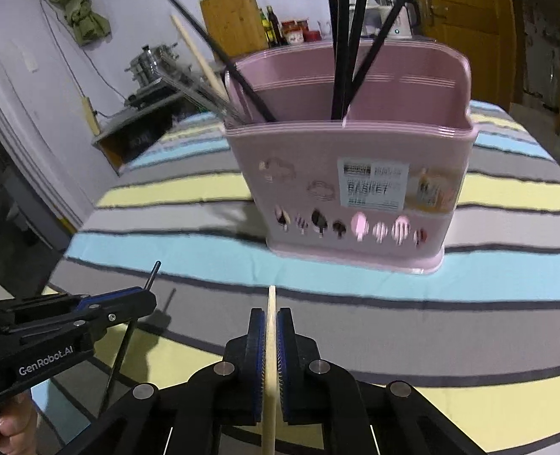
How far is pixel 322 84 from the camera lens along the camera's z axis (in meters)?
0.14

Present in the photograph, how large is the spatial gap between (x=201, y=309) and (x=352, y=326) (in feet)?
0.38

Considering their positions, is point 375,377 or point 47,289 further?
point 47,289

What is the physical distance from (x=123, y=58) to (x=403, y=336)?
184.3 cm

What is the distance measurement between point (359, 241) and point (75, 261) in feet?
1.20

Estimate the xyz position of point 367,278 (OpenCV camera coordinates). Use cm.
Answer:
(6.3, 3.6, 17.6)

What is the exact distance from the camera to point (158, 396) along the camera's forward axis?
60 mm

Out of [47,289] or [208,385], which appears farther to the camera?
[47,289]

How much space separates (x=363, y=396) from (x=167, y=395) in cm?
6.1

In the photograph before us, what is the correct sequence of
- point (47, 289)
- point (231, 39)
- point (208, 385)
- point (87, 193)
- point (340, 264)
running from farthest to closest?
point (231, 39) > point (87, 193) > point (47, 289) > point (340, 264) > point (208, 385)

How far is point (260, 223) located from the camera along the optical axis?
0.24 meters

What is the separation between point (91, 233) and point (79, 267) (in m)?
0.06

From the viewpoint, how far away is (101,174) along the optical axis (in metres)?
1.14

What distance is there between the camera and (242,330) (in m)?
0.17

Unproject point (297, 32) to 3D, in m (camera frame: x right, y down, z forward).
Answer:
(0.111, -1.087, 1.145)

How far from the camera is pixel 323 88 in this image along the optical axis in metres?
0.14

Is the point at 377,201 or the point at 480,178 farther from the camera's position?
the point at 480,178

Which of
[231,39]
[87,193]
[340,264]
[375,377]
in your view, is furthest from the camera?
[231,39]

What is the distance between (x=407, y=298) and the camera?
158 millimetres

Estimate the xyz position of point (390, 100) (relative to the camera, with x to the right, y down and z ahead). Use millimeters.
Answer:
(67, -78, 134)

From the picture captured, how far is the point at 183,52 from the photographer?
1.24 meters

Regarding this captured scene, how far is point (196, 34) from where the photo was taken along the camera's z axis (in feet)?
3.85

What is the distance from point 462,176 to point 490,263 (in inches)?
3.72
